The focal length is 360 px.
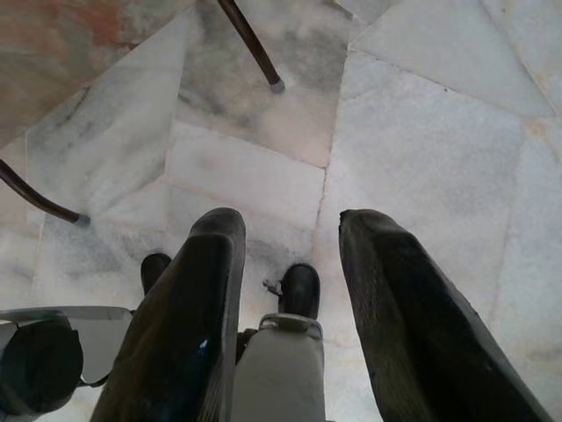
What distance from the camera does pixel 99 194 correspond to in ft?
2.221

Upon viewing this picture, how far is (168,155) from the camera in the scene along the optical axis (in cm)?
66.6

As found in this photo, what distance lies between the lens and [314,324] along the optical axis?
31.7cm

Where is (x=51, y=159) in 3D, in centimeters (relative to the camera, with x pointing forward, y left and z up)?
(69.5, 45.4, 8.9)

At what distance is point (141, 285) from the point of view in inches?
26.24

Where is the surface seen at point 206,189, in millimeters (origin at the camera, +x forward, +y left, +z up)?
(657, 138, 29)

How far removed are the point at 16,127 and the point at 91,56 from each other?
0.135 metres

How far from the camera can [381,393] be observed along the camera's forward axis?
2.78 inches

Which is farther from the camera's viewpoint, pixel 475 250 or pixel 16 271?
pixel 16 271

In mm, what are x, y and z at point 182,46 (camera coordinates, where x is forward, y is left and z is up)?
(673, 188, 303)

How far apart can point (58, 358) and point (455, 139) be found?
653 millimetres

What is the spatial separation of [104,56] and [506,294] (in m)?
0.719

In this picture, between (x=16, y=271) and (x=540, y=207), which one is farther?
(x=16, y=271)

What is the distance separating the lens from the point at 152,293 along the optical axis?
2.67 inches

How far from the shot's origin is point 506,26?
2.051 ft

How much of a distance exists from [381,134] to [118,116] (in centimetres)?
49.8

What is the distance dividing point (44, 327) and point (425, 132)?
24.40 inches

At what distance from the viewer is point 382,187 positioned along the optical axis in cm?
63.4

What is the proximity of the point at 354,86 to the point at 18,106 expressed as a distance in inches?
20.01

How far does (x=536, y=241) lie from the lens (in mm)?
610
